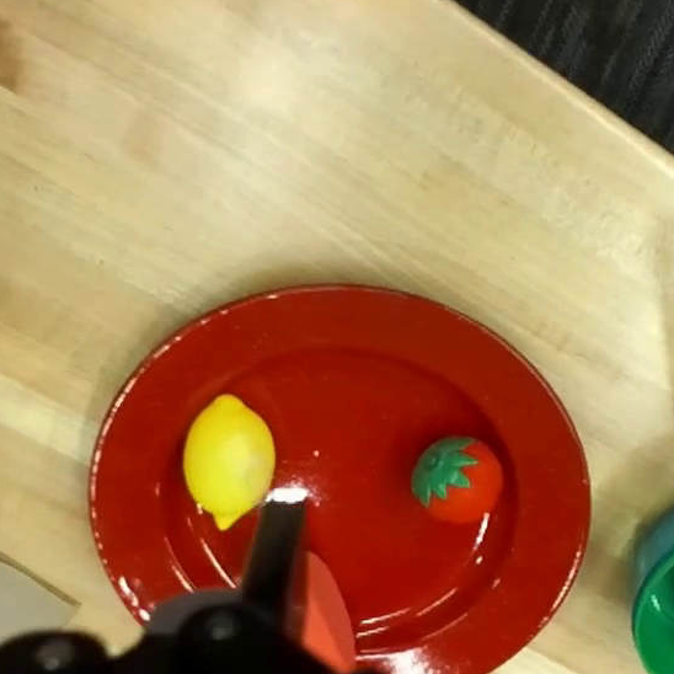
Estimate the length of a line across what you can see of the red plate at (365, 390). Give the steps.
Physical size ≈ 25.1 cm
Edges: (108, 413), (585, 542)
Size in the image = √((585 − 108)² + (542 − 413)²) = 494 px
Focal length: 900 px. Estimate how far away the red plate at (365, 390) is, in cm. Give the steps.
Depth = focal length × physical size / size in the image = 900 × 25.1 / 494 = 45.7 cm
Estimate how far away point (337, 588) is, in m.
0.501
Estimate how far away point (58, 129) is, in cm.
39.9
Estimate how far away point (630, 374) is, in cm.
45.2
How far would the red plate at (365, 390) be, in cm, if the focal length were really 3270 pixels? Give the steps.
Depth = focal length × physical size / size in the image = 3270 × 25.1 / 494 = 166.1 cm
